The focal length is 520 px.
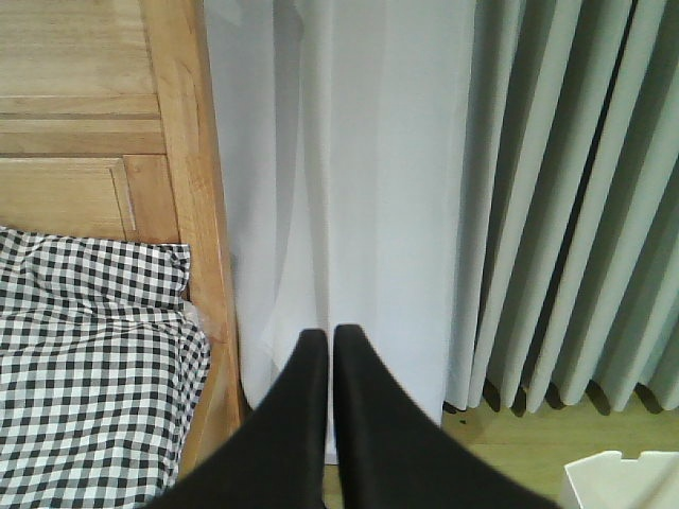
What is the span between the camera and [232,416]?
99.9 centimetres

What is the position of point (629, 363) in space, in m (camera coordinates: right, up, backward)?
(0.689, -0.299, -1.213)

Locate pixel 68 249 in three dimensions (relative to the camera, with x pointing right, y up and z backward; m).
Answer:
(-0.390, -0.025, -0.794)

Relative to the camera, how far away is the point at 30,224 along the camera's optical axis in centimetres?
81.5

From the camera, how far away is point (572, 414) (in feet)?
4.275

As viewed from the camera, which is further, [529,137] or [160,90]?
[529,137]

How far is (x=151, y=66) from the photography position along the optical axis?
708 millimetres

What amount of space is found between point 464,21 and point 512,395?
0.872 m

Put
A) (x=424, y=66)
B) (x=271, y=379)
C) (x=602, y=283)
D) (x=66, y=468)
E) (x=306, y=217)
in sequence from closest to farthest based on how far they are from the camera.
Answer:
1. (x=66, y=468)
2. (x=424, y=66)
3. (x=306, y=217)
4. (x=271, y=379)
5. (x=602, y=283)

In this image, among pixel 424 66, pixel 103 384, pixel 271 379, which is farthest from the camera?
pixel 271 379

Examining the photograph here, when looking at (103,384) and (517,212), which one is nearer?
(103,384)

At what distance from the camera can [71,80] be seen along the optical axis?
28.11 inches

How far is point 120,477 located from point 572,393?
1.076 metres

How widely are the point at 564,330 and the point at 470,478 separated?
3.974 ft

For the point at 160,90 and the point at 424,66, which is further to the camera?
the point at 424,66

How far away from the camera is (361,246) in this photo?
0.917m

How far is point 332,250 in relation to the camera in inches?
34.84

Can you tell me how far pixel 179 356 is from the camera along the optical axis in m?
0.722

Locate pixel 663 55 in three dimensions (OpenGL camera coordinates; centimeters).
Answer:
(58.6, 31.0, -92.3)

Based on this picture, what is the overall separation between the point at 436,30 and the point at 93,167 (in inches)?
21.56

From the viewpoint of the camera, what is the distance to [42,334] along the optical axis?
0.690m

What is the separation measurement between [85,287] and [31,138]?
22.6 centimetres

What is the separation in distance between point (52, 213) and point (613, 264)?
105.1 cm
